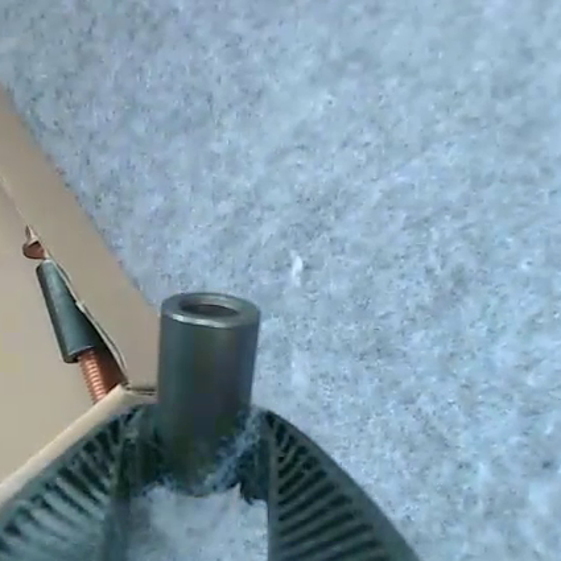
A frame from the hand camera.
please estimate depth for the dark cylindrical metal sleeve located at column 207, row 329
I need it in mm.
103 mm
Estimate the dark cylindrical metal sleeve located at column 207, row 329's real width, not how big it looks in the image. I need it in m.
0.017 m
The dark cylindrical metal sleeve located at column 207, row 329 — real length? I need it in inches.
1.5 in
